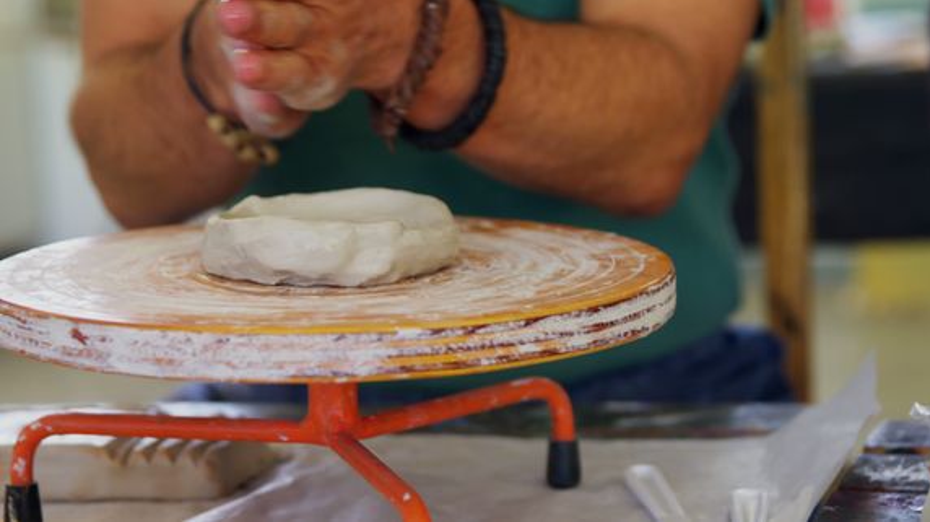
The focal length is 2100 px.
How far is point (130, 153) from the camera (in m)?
1.22
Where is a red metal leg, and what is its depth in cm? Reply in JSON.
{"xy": [475, 407], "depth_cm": 98.2}
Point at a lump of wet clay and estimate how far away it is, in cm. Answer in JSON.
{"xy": [332, 238], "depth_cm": 89.4}
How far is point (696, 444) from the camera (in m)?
1.05
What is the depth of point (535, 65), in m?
1.11
